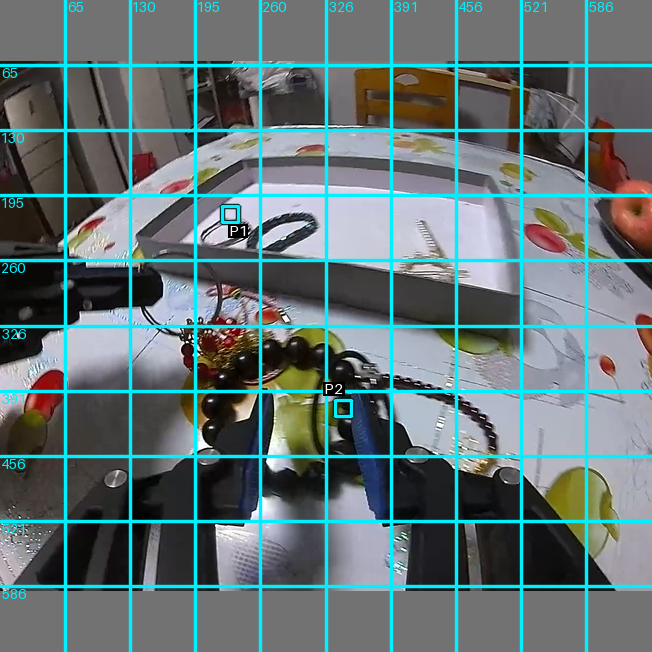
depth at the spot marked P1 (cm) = 30.4
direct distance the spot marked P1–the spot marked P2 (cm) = 24.7
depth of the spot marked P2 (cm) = 15.1
